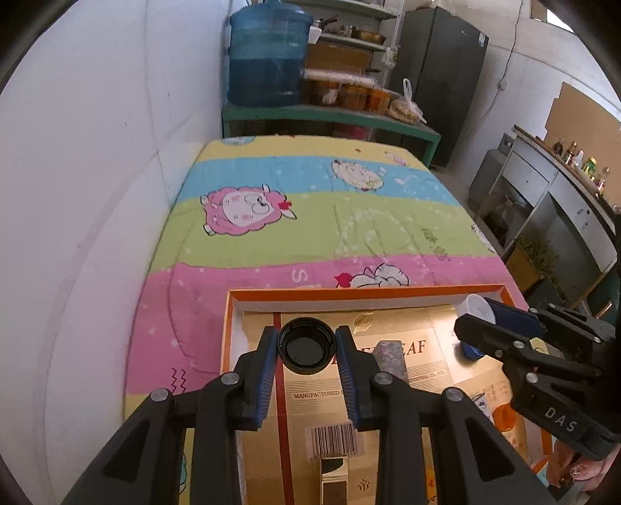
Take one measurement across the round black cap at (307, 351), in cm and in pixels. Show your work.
Actual size ≈ 3.1 cm
Edges: (307, 317), (307, 375)
Size in the image = 375 - 317 = 58 px
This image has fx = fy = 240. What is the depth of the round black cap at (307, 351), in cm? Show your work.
Distance = focal length * actual size / size in the image = 240 * 3.1 / 58 = 12.8 cm
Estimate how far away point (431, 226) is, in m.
0.316
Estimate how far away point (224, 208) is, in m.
0.288
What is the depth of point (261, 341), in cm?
10.2
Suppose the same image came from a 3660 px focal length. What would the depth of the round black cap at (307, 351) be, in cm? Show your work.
Distance = focal length * actual size / size in the image = 3660 * 3.1 / 58 = 195.6 cm
